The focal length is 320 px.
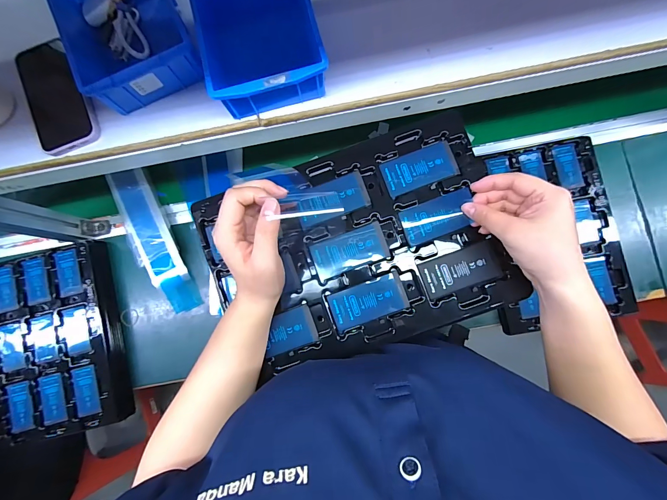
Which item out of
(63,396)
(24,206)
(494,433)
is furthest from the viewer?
(63,396)

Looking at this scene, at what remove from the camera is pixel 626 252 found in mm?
573

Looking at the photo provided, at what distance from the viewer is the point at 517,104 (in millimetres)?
767

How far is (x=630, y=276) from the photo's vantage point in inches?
22.38

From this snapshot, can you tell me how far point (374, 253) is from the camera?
1.208ft

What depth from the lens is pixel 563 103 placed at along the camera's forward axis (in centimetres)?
73.0

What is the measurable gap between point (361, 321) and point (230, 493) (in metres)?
0.205

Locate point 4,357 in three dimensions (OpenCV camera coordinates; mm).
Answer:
(-600, 196, 587)

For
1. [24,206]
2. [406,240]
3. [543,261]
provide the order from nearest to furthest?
[543,261] → [406,240] → [24,206]

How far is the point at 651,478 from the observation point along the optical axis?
0.584 feet

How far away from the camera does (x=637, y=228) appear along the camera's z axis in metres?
0.589

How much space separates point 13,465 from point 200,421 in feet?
2.379

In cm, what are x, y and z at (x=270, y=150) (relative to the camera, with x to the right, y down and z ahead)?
(-12.8, -20.2, 65.4)

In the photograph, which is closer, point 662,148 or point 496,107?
point 662,148

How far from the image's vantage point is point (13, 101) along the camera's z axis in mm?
433

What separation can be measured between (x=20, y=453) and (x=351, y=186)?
916 mm

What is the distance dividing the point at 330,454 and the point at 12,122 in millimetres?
581

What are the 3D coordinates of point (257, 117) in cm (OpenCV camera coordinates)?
(-9.6, -16.8, 40.8)

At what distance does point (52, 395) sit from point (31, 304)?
17.1 cm

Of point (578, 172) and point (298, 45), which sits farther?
point (578, 172)

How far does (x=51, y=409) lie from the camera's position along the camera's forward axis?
57.9 centimetres

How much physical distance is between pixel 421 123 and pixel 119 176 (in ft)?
1.818
